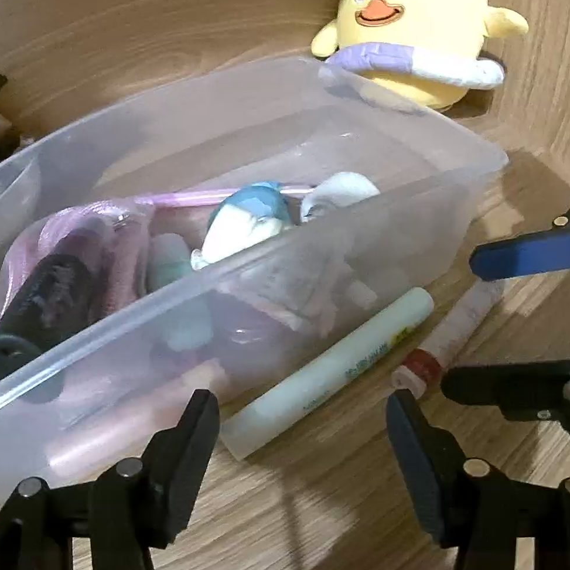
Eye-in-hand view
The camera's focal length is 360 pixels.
To get the yellow chick plush over to the white tube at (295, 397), would it have to go right or left in the image?

left

Is the white tube farther from the camera or closer to it than the yellow chick plush?

closer

Considering only the vertical axis of the image, is the white tube down or up from the yellow chick plush?

down

